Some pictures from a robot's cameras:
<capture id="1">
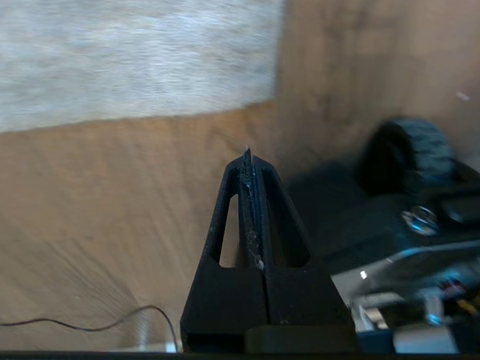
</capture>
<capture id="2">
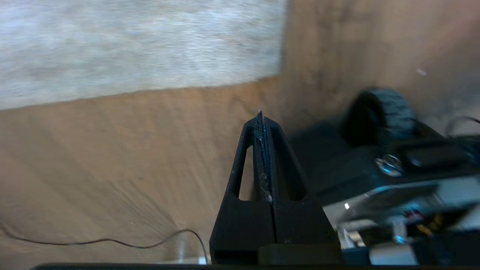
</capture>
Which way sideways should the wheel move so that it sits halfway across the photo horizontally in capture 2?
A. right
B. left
B

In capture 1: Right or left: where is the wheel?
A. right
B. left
A

